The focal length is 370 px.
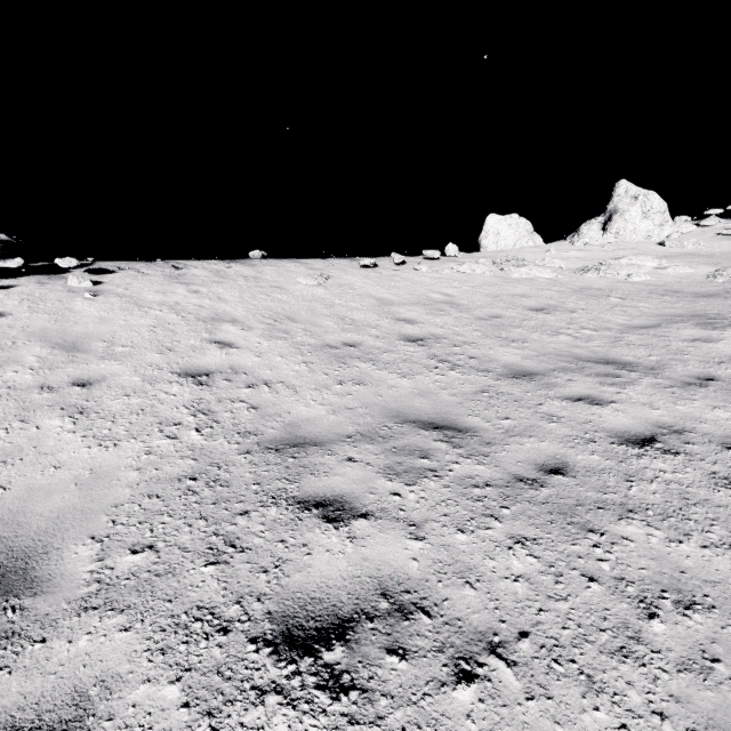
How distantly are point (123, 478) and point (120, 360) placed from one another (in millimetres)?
2693

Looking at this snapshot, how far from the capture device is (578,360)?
6.80 m

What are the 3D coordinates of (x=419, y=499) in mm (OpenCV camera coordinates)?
(486, 1203, 3275)

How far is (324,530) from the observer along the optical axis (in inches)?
115

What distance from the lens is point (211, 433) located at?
14.0 ft

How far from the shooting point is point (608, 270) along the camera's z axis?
12.6 meters

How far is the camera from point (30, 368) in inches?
200

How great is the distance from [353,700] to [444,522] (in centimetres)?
142

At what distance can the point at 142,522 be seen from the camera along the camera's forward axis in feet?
9.74

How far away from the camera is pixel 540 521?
304cm

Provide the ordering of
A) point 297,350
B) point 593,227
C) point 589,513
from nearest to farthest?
1. point 589,513
2. point 297,350
3. point 593,227

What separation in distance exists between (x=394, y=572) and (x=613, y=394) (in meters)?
4.55

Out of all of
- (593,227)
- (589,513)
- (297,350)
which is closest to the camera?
(589,513)

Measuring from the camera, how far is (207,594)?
2389 mm

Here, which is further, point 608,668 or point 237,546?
point 237,546

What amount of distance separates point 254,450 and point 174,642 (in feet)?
6.58

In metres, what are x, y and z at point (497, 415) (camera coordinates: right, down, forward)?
(1.77, 0.67, 4.90)

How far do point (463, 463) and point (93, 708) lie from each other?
319 centimetres

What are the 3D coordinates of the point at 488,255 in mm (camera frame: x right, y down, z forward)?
(5763, -5174, 17156)

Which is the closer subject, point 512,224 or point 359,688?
point 359,688

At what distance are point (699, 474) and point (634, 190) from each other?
17.5 meters

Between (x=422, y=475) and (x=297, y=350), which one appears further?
(x=297, y=350)

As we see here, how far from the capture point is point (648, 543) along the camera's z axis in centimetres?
283
